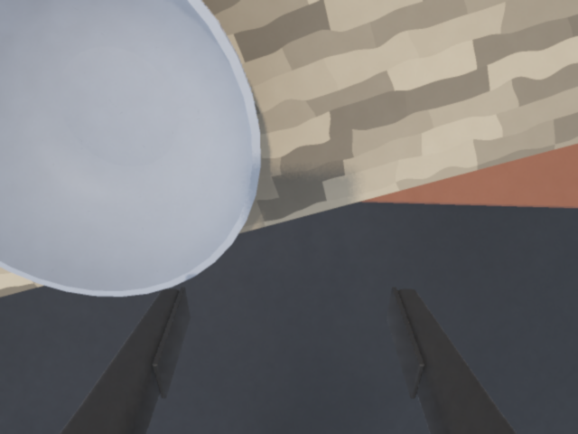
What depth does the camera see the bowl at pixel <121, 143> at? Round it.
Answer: 18 cm
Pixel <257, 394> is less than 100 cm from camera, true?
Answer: nope
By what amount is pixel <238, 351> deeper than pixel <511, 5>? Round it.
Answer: 127 cm
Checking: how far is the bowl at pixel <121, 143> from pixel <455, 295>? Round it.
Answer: 129 cm
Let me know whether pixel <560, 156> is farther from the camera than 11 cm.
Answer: yep
